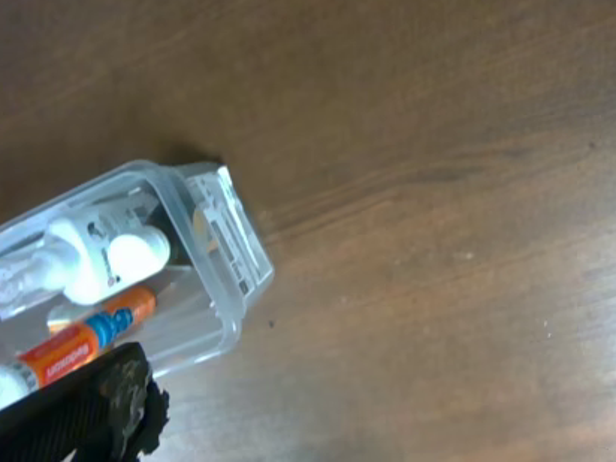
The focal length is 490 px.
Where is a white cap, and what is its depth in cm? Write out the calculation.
Position in the image: (138, 251)
Endpoints: (111, 267), (167, 239)
Size in pixels = √((167 - 111)² + (267 - 239)²) = 63 px
Physical size ≈ 3.6 cm
Distance = focal length · physical size / size in pixels = 490 · 3.6 / 63 = 28.0 cm
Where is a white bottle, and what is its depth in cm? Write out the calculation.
Position in the image: (102, 251)
Endpoints: (58, 218), (91, 303)
Size in pixels = √((91 - 58)² + (303 - 218)²) = 91 px
Physical size ≈ 6.0 cm
Distance = focal length · physical size / size in pixels = 490 · 6.0 / 91 = 32.3 cm
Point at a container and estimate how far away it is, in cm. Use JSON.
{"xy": [214, 280], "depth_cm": 30.4}
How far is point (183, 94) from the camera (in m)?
0.385
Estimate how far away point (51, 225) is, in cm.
31.0
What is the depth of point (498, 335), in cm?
38.2
